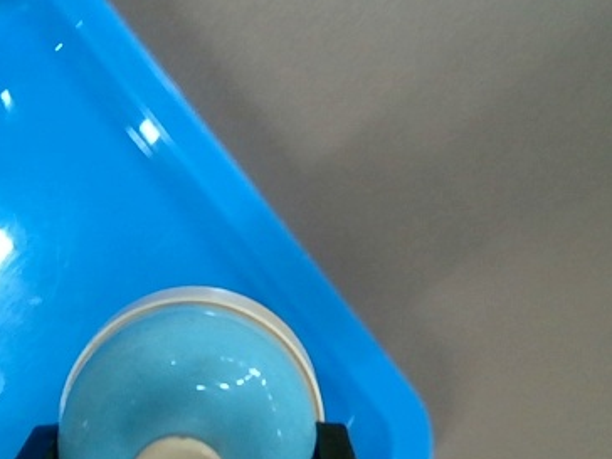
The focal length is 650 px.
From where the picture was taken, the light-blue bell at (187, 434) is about 13 cm away.
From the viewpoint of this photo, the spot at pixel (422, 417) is 24 cm away.
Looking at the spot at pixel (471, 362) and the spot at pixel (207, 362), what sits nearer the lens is the spot at pixel (207, 362).
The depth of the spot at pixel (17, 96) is 24 cm.
